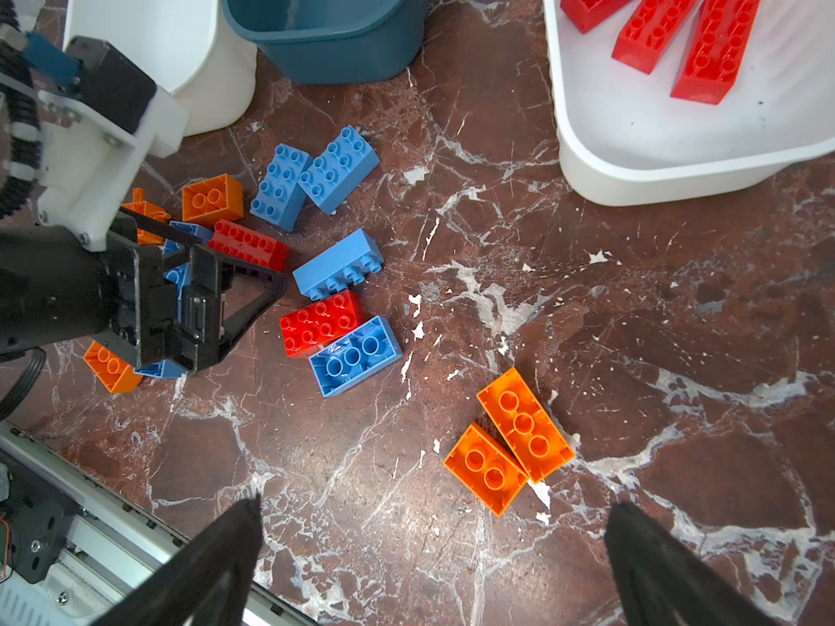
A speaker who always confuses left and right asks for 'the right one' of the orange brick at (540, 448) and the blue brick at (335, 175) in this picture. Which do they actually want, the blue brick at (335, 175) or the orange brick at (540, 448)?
The blue brick.
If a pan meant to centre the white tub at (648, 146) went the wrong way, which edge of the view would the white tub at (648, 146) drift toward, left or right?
Right.
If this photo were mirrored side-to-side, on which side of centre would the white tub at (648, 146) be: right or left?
Left.
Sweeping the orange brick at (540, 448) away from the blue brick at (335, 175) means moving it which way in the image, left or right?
Right.
